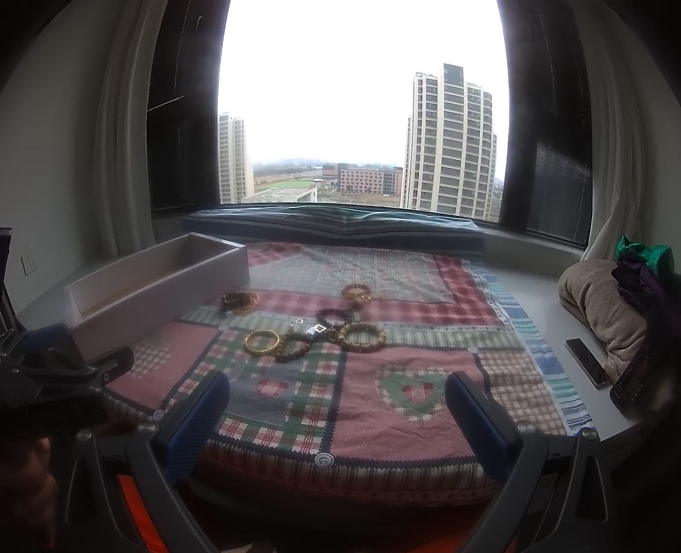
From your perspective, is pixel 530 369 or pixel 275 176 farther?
pixel 275 176

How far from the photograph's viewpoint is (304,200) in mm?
1032

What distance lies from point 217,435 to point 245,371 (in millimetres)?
130

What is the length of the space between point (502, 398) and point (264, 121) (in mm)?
1198

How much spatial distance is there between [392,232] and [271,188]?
0.55 metres

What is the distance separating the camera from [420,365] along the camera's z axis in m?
0.41

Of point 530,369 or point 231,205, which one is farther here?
point 231,205

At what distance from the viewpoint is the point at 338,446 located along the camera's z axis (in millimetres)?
281

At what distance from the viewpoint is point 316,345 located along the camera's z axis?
1.502 ft

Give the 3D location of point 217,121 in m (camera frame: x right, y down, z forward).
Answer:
(-0.522, -0.763, 0.885)

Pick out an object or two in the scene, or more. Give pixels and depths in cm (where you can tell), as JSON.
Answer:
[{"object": "long white box", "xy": [141, 298], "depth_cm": 41.5}, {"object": "gold bangle", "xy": [261, 341]}, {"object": "phone", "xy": [588, 362]}]

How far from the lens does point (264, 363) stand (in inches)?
16.18

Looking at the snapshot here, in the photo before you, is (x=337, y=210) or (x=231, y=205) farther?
(x=231, y=205)

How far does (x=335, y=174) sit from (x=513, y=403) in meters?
0.97

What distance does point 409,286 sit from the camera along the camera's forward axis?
0.67m

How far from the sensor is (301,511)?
10.34 inches

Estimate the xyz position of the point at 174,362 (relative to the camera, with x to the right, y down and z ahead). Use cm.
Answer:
(-28.4, 12.1, 38.6)

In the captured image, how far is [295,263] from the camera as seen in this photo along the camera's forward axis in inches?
30.79
